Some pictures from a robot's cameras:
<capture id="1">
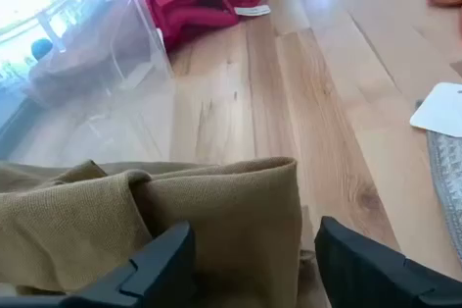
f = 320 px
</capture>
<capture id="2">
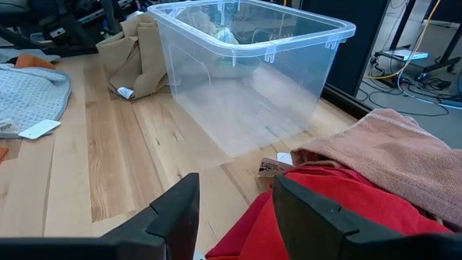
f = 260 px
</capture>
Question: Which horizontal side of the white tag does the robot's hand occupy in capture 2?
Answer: right

